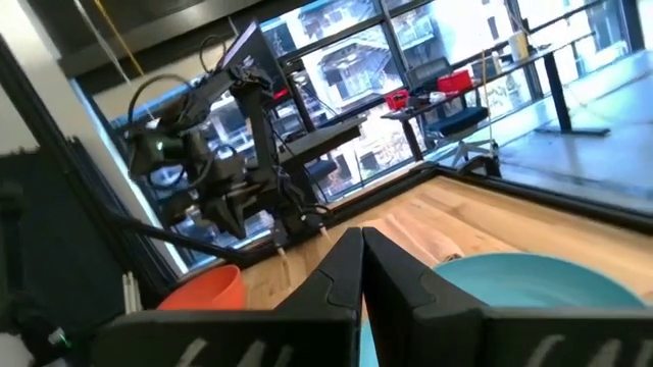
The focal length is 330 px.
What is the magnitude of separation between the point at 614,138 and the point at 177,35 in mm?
4040

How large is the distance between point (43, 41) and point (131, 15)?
0.79 m

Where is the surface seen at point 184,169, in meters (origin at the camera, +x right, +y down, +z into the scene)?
(-0.260, -0.025, 0.584)

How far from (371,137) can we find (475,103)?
44.88 inches

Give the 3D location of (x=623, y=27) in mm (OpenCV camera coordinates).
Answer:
(3433, -1847, 3885)

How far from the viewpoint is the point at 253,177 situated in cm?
60.9

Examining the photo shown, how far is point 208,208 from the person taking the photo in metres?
0.53

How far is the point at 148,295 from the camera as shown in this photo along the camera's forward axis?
740mm

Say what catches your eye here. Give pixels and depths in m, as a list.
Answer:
- plate (541, 280): 0.349 m

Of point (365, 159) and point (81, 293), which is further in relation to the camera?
point (365, 159)

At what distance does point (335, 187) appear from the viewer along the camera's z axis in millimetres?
3664

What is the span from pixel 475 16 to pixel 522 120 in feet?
4.21

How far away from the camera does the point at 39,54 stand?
2991 mm

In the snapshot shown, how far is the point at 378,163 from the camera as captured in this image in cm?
366.0

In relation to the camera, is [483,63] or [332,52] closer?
[483,63]

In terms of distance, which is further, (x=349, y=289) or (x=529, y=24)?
(x=529, y=24)

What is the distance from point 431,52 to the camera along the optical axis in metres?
3.75

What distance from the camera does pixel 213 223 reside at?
1.796ft
